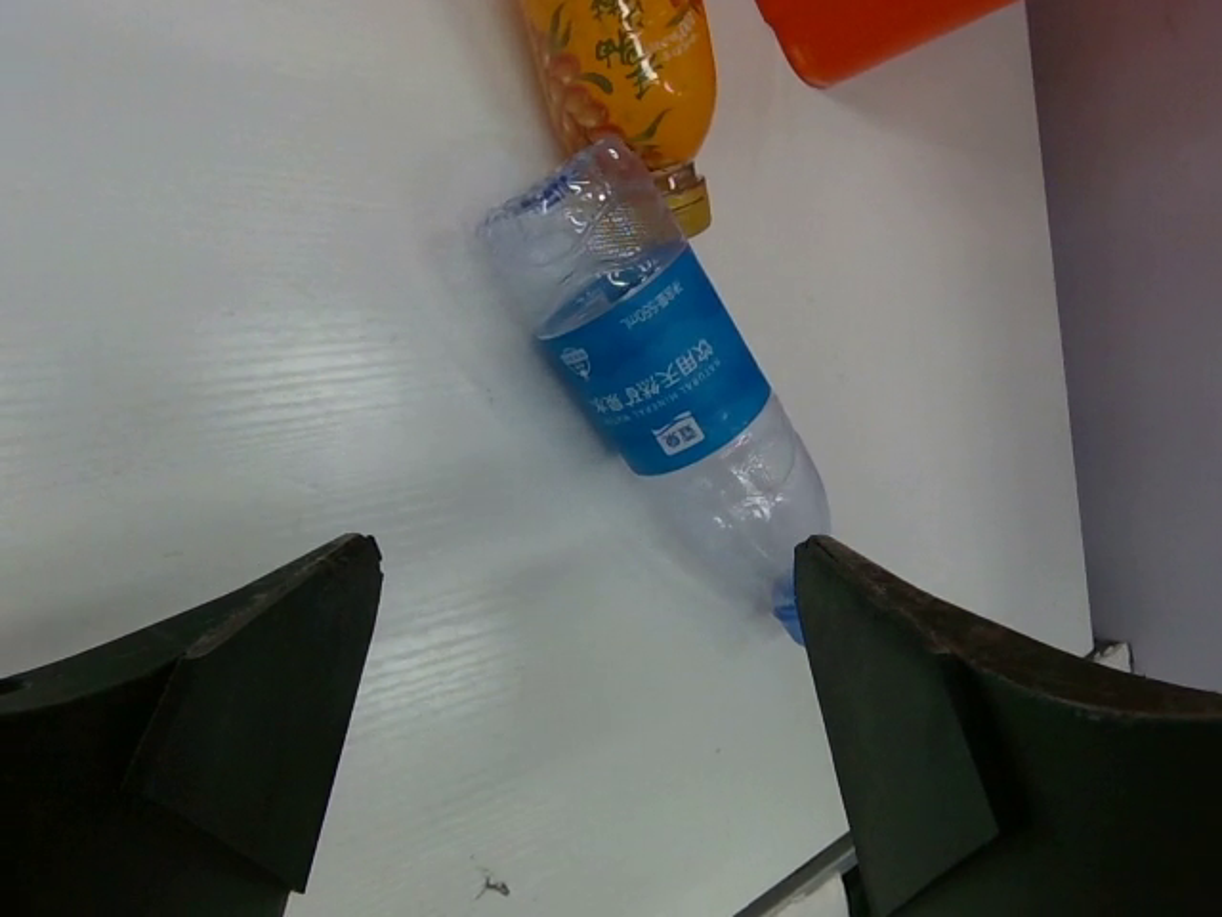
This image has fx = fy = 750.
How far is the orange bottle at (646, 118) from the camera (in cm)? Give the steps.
Physical span: about 5.8 cm
Edge pixels: (552, 118), (711, 118)
Apparent span = 711 - 552 = 159 px
Distance from the camera = focal length * physical span / apparent span = 750 * 5.8 / 159 = 27.4 cm
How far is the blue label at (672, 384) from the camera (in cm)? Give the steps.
Physical span: about 6.2 cm
Edge pixels: (619, 303), (715, 450)
Apparent span = sqrt((715 - 619)^2 + (450 - 303)^2) = 176 px
Distance from the camera = focal length * physical span / apparent span = 750 * 6.2 / 176 = 26.4 cm
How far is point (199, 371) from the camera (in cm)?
21.5
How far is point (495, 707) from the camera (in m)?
0.270
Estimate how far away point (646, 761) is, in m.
0.312
